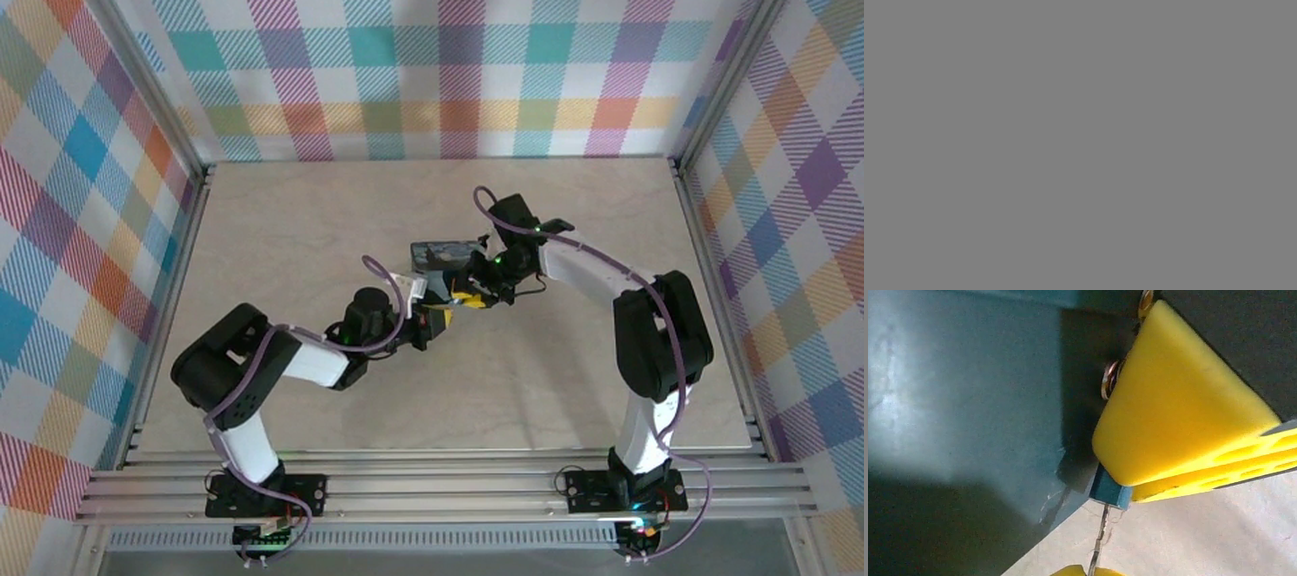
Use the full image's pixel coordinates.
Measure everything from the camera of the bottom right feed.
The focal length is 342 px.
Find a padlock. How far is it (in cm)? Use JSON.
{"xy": [1111, 493], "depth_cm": 8.6}
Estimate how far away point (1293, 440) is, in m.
0.070
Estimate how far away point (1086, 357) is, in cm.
8.0
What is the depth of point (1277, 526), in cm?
35.1
